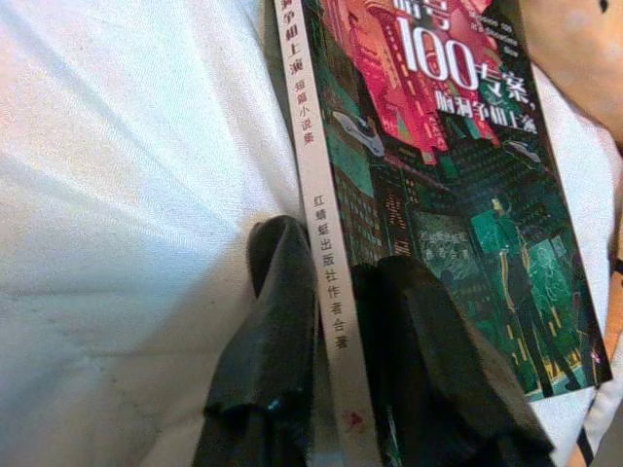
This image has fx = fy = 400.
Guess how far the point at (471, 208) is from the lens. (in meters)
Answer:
0.14 m
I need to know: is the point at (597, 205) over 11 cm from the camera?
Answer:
Yep
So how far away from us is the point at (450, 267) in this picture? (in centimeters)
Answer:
13 cm
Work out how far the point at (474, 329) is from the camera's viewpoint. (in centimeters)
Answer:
7 cm
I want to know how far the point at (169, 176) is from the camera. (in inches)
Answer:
4 in
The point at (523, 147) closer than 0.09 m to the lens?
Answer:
Nope
